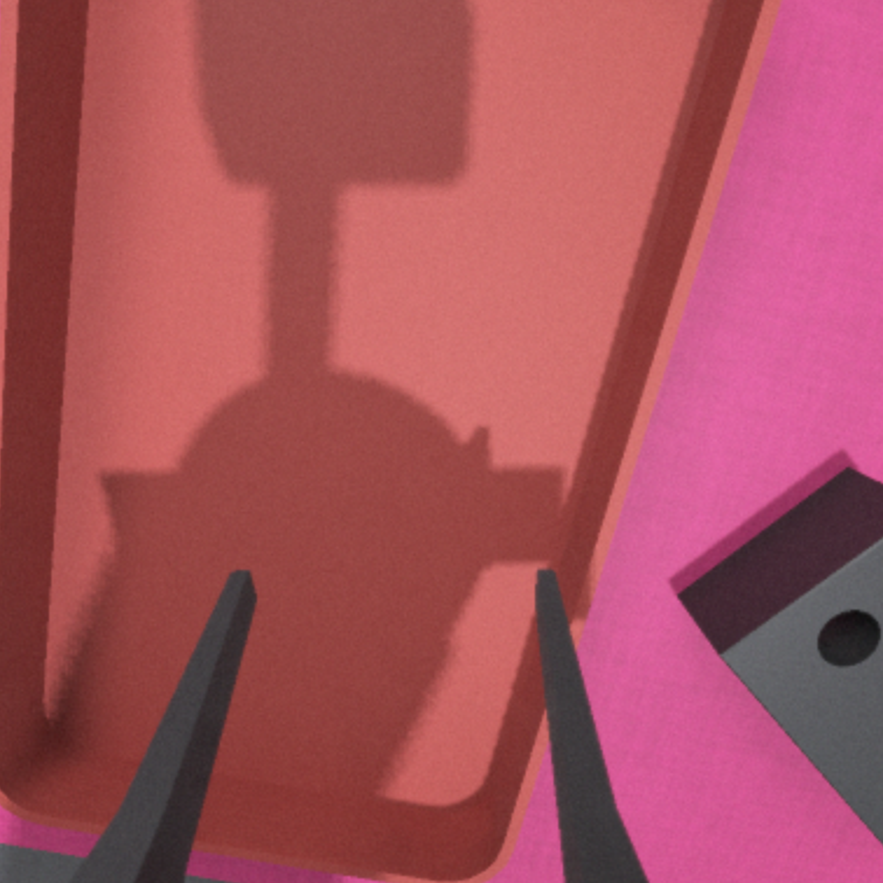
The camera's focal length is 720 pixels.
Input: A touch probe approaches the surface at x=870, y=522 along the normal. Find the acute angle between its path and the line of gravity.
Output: ~90°
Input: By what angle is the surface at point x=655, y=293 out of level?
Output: ~90°
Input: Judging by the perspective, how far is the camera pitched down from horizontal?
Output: ~77°
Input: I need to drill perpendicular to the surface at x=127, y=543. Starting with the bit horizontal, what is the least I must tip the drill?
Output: ~90°
